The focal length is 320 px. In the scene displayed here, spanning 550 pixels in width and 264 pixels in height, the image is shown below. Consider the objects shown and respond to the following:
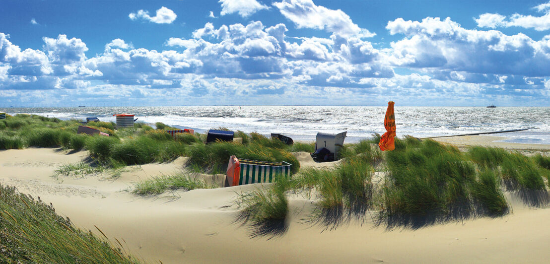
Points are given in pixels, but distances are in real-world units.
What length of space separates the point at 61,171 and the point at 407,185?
8.27m

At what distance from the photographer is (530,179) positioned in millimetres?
5047

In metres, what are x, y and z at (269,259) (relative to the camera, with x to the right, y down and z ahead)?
(-0.07, 1.51, 3.81)

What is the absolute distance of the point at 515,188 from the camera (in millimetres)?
5020

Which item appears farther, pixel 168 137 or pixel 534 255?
pixel 168 137

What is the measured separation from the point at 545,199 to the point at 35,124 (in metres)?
24.2

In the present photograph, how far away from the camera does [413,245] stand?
3771 millimetres

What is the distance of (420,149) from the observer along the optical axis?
8.56 m

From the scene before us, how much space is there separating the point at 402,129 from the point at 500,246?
3214cm

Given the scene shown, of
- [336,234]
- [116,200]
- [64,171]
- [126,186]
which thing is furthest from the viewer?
[64,171]

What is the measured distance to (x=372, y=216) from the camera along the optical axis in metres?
4.55

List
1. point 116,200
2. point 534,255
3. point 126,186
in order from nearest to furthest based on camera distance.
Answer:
point 534,255 → point 116,200 → point 126,186

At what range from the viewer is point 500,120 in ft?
160

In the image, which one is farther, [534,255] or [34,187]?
[34,187]

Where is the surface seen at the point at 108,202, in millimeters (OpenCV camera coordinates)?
(-2944, 1242, 5668)

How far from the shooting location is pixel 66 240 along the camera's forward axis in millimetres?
2906

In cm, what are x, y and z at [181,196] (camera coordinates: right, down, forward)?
(-170, 117, 585)

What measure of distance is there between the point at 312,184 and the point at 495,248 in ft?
9.05

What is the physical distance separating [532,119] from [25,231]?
6229cm

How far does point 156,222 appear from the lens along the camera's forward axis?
4.60 meters

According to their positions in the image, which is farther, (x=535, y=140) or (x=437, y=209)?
(x=535, y=140)

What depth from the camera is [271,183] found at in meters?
5.97

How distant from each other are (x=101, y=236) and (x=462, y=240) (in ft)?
14.4
